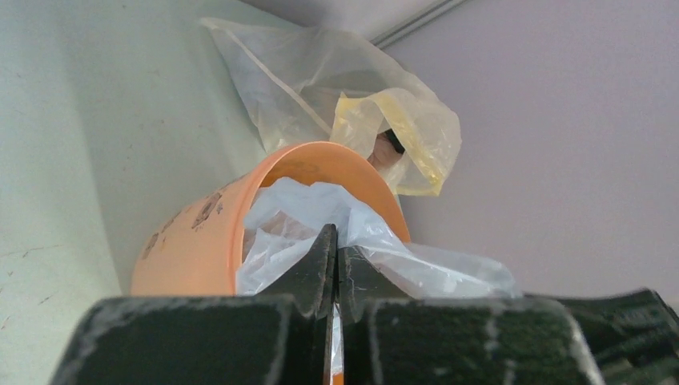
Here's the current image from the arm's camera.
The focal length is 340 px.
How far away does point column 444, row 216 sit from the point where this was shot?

~857 millimeters

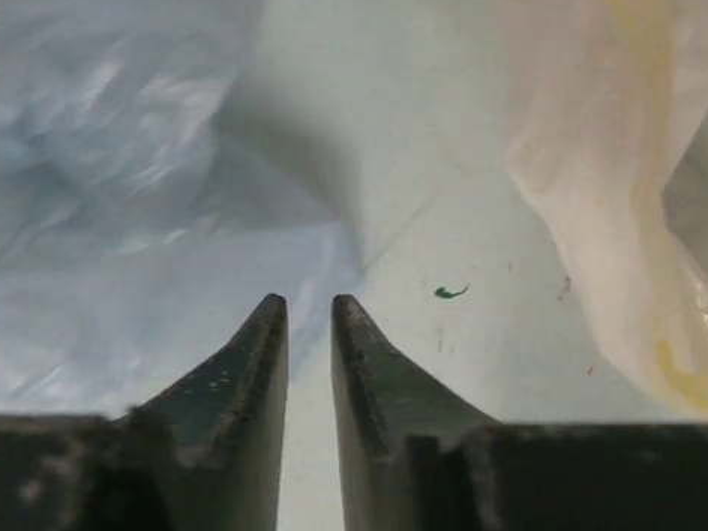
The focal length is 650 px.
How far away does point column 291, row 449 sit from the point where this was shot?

~260 millimeters

